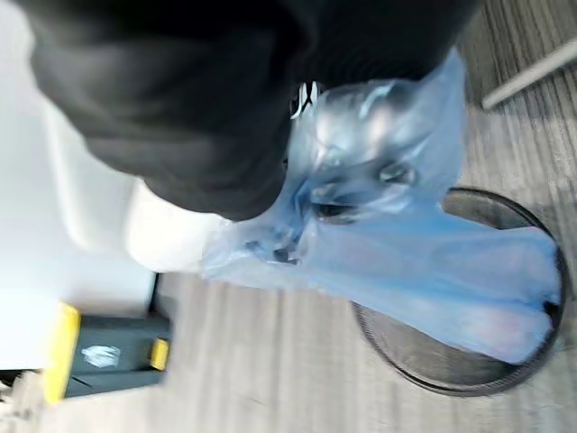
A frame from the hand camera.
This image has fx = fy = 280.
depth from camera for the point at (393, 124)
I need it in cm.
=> 9.0 centimetres.
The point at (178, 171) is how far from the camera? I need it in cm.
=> 6.7 centimetres.
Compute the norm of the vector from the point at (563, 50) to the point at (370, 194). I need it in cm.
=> 54.1 centimetres.
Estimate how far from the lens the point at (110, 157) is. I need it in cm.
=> 6.3 centimetres.
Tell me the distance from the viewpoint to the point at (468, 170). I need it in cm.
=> 50.6 centimetres.
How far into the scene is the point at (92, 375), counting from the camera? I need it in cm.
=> 105.2 centimetres.
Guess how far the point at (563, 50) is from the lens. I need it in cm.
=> 40.0 centimetres.
